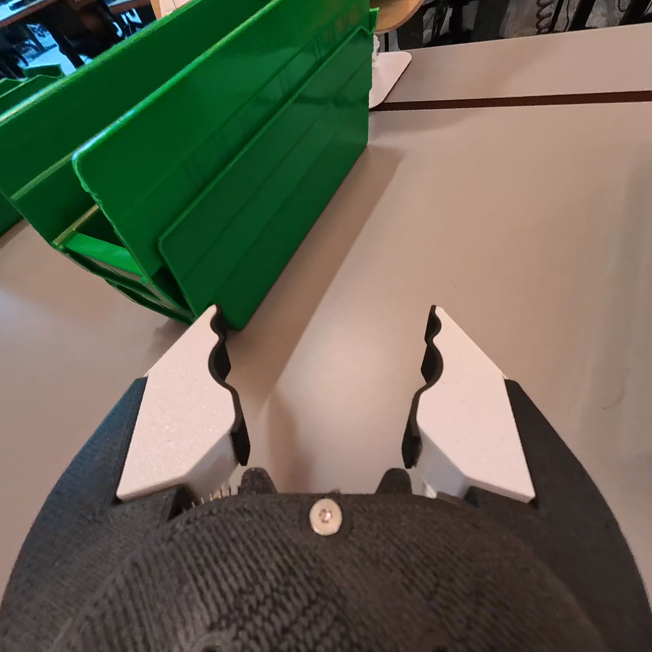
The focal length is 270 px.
Q: Please verify whether the lens is less than 500 millimeters from the beige table near column 494, row 246.
A: Yes
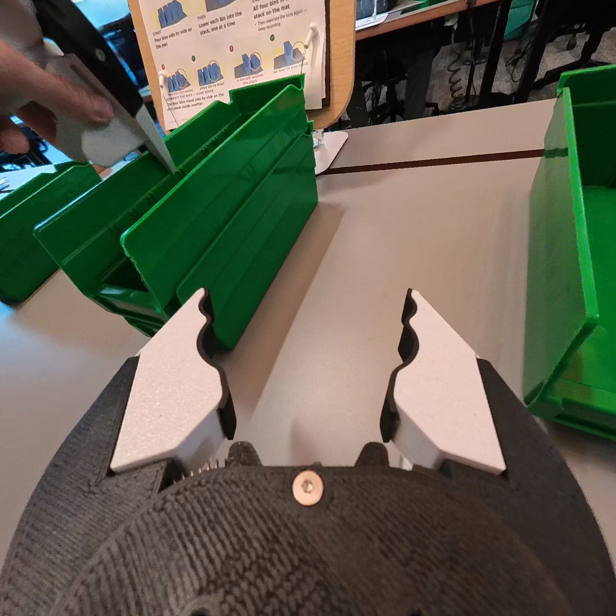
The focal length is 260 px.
Q: Please verify whether the lens is less than 2000 millimeters from pixel column 29, row 142.
A: No
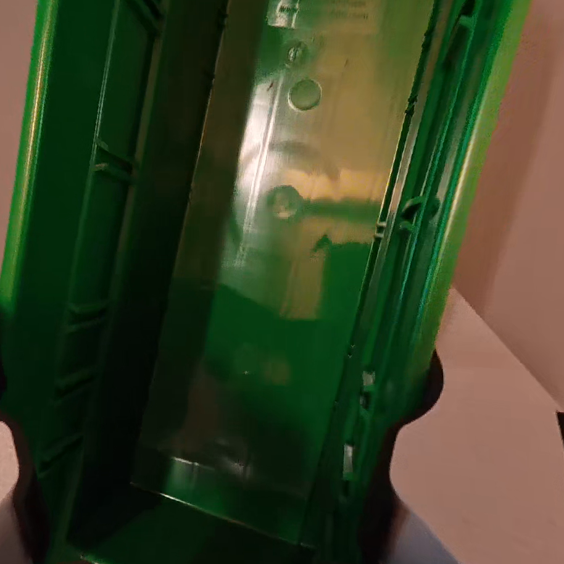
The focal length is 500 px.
Q: Please verify whether the lens is less than 380 millimeters from the long green bin near column 303, row 95.
A: Yes
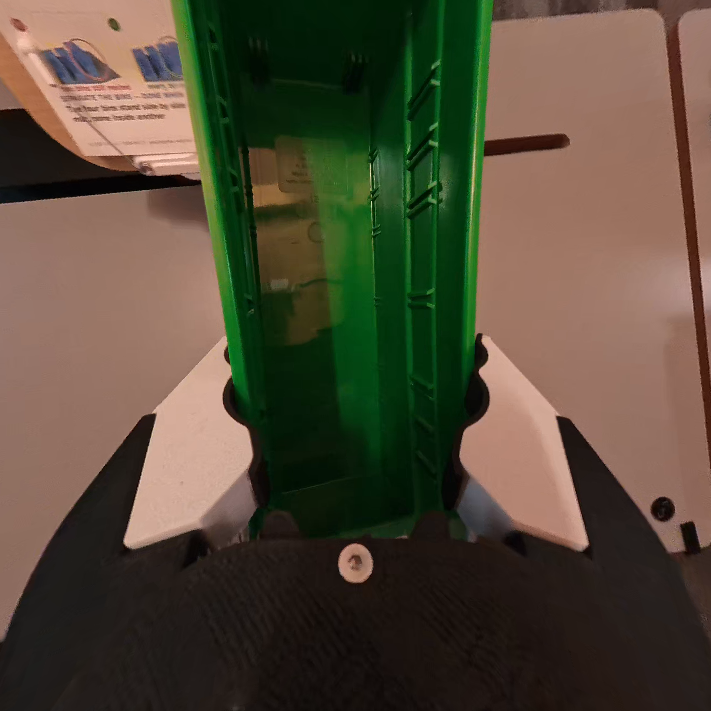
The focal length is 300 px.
Q: Please verify whether the lens is less than 100 millimeters from the single green bin near column 331, row 250.
A: No
